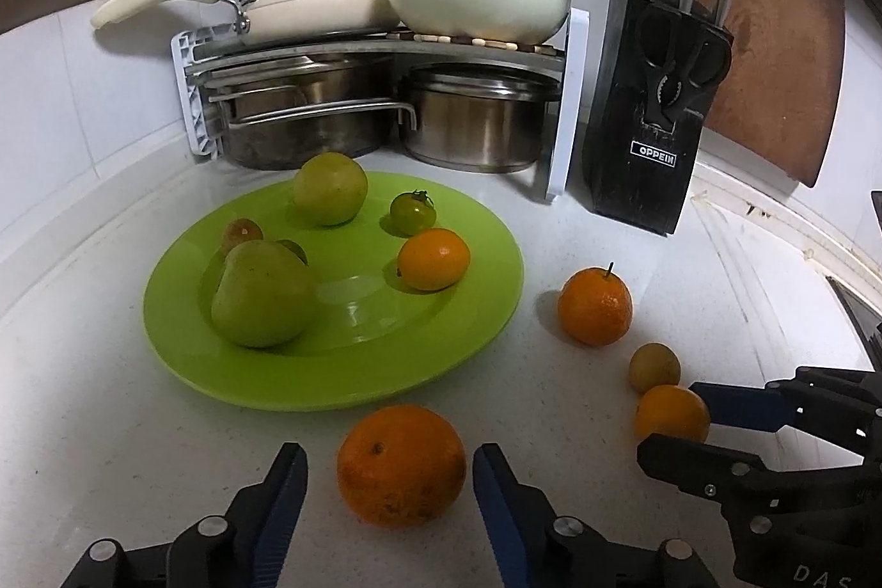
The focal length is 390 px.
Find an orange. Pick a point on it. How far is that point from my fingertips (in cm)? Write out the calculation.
Where the fingertips would meet: at (388, 453), depth ≈ 13.1 cm
Orange: at (402, 458), depth ≈ 11.4 cm
Forward = object depth − fingertip depth = 11.4 − 13.1 = -1.7 cm
Right of the fingertips ≈ 0.4 cm
Down from the fingertips ≈ -0.3 cm
Straight-line distance = √(forward² + right² + down²) = √((-1.7)² + 0.4² + (-0.3)²) = 1.8 cm
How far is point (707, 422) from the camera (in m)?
0.125
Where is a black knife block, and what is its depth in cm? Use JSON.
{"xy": [637, 169], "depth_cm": 25.0}
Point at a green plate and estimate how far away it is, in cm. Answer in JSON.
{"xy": [381, 336], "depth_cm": 18.7}
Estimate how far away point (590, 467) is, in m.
0.144
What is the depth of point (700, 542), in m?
0.113
